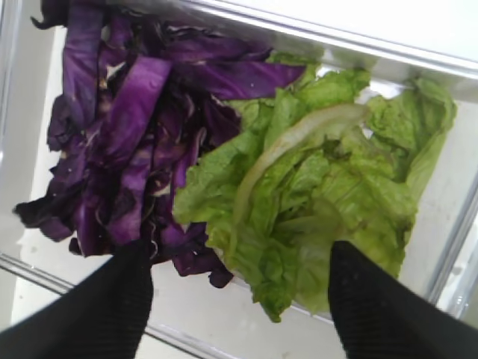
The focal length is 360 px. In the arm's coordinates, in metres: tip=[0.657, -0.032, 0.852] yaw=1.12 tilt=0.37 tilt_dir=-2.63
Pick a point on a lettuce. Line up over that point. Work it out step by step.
Lettuce: at (320, 202)
Spot straight below the gripper: (268, 229)
Offset right in the image ≈ 0.020 m
Offset up in the image ≈ 0.011 m
Image right, in the arm's axes = (cos(yaw), sin(yaw)) = (cos(1.12), sin(1.12)) = (0.436, 0.900)
Image up, in the arm's axes = (-sin(yaw), cos(yaw)) = (-0.900, 0.436)
Move = offset right * image right + offset up * image up = 0.020 * (0.436, 0.900) + 0.011 * (-0.900, 0.436) = (-0.001, 0.023) m
Target = tip + move = (0.657, -0.032) + (-0.001, 0.023) = (0.656, -0.009) m
Length of the move = sqrt((-0.001)^2 + 0.023^2) = 0.023 m
Lined up to begin with (within 0.02 m)? 0.023 >= 0.02, so no
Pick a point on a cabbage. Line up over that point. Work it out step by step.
Cabbage: at (127, 127)
Spot straight below the gripper: (268, 229)
Offset right in the image ≈ -0.070 m
Offset up in the image ≈ 0.042 m
Image right, in the arm's axes = (cos(yaw), sin(yaw)) = (cos(1.12), sin(1.12)) = (0.436, 0.900)
Image up, in the arm's axes = (-sin(yaw), cos(yaw)) = (-0.900, 0.436)
Move = offset right * image right + offset up * image up = -0.070 * (0.436, 0.900) + 0.042 * (-0.900, 0.436) = (-0.068, -0.045) m
Target = tip + move = (0.657, -0.032) + (-0.068, -0.045) = (0.589, -0.077) m
Length of the move = sqrt((-0.068)^2 + (-0.045)^2) = 0.082 m
Lined up to begin with (within 0.02 m)? 0.082 >= 0.02, so no
